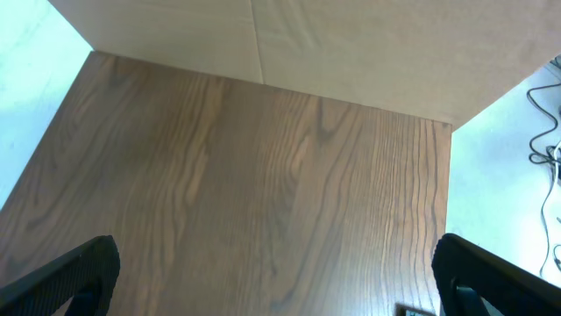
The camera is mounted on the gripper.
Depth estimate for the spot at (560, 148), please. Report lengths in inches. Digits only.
24.1
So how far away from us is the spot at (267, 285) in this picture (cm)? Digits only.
47.7
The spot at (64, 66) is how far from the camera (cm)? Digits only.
59.5
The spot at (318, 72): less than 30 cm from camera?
no
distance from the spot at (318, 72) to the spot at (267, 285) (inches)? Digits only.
15.1
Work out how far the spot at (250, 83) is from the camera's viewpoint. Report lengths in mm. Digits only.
608
